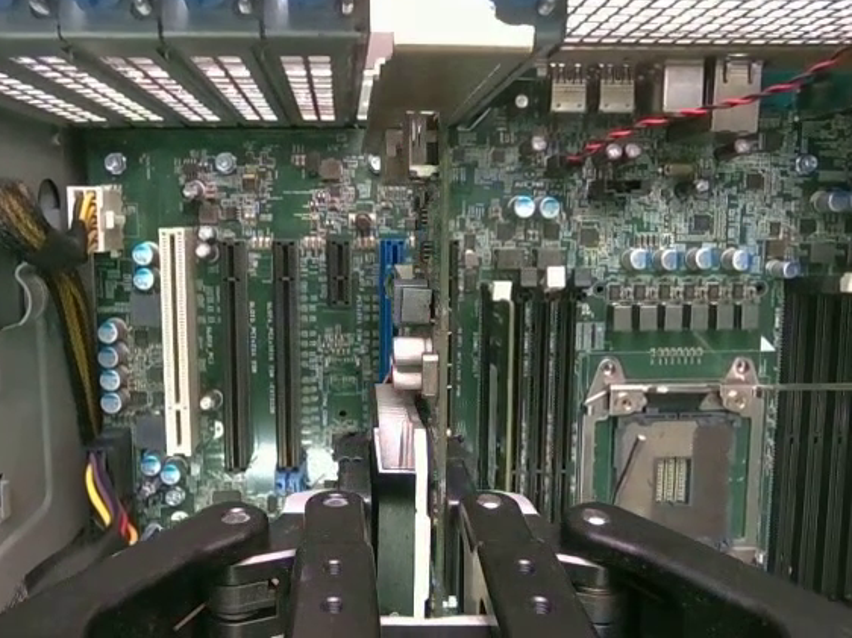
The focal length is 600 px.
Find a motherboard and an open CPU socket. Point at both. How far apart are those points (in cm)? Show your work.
Motherboard: at (293, 200), depth ≈ 23.1 cm
Open CPU socket: at (670, 464), depth ≈ 24.5 cm
Offset across the image ≈ 18.8 cm
Depth offset = 24.5 − 23.1 = 1.4 cm
Distance = √(offset across the image² + depth offset²) = √(18.8² + 1.4²) = 18.9 cm
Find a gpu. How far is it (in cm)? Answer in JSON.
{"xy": [400, 493], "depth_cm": 12.2}
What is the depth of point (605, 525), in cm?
10.0
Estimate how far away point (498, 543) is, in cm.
9.4
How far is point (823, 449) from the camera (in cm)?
24.6
